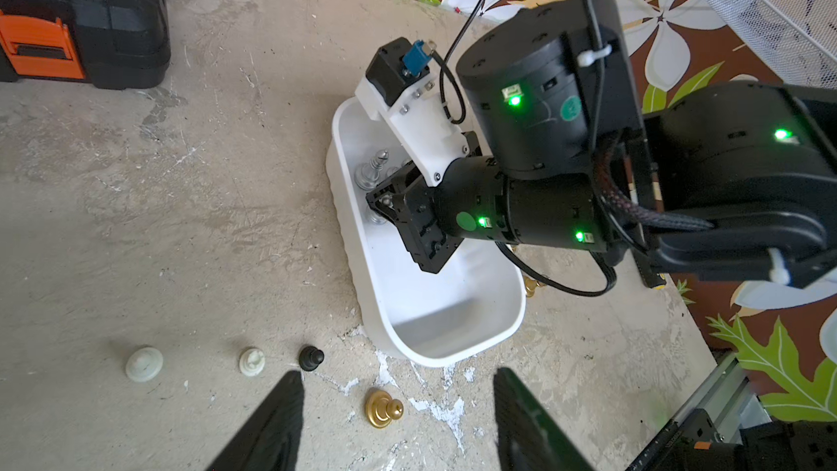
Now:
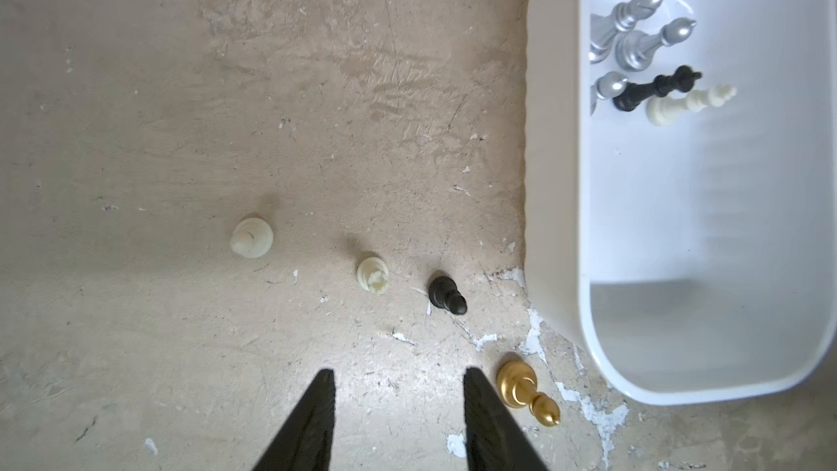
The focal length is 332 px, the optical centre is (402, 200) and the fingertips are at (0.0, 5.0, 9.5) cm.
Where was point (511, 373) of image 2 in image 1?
[372, 401]
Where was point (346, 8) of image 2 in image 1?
[204, 187]
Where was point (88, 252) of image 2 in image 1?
out of view
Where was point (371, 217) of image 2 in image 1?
[245, 320]
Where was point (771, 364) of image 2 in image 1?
[508, 321]
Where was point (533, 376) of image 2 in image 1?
[389, 396]
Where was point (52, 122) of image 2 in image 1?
out of view
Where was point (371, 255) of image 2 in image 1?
[248, 349]
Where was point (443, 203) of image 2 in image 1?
[297, 296]
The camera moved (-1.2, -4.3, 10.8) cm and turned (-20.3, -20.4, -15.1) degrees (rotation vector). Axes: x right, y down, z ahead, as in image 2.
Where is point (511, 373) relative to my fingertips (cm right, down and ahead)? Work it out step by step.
Same point in image 1: (372, 401)
Lens distortion: small
With the camera's turn undone = (372, 401) rotated by (20.3, 20.4, 15.1) degrees = (457, 267)
Shift in y = 267 - 373 = -106 px
Pixels from centre = 267 - 200 = 67 px
Depth = (focal length * move down - pixels from centre * move ahead) / shift = (332 * (-4.3) - 67 * 10.8) / (-106) = (-1427.6 - 723.6) / (-106) = -2151.2 / (-106) = 20.3 cm
Right of the camera ≈ 6.7 cm
Down from the camera ≈ 9.9 cm
From the fingertips = (right, down, depth) - fingertips = (6.7, 9.9, 20.3) - (0.0, 5.0, 9.5) = (6.7, 4.9, 10.8) cm
Between the fingers? no
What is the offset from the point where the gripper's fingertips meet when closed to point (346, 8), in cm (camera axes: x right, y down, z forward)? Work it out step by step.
Same point in image 1: (204, 187)
Lens distortion: small, but non-square pixels can throw off triangulation
Estimated depth ≈ 19.1 cm
Right of the camera ≈ -3.3 cm
Down from the camera ≈ -10.4 cm
From the fingertips = (right, down, depth) - fingertips = (-3.3, -10.4, 19.1) - (0.0, 5.0, 9.5) = (-3.3, -15.4, 9.6) cm
Between the fingers? no
